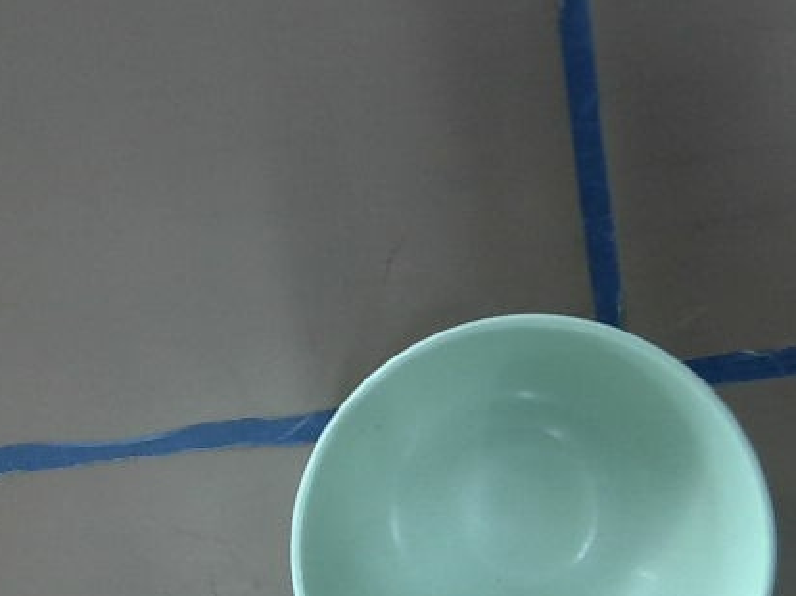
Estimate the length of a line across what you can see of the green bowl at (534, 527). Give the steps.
True size: about 13.5 cm
Edge pixels: (292, 550), (773, 550)
Size in the image = 773 - 292 = 481 px
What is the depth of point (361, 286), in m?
0.292
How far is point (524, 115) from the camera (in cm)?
28.5
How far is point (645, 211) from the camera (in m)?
0.290
